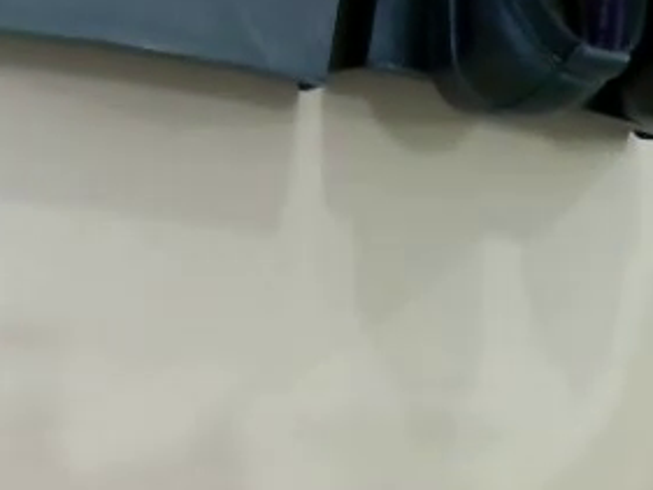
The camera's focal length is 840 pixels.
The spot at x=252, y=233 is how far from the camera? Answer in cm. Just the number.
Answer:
44.4
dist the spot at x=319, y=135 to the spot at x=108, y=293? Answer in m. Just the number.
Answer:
0.145
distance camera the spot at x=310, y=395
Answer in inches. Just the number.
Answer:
17.3
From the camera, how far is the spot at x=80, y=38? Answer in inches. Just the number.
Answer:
14.4
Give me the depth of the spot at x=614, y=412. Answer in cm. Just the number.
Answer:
50.0
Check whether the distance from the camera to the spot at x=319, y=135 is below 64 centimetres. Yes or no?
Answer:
Yes
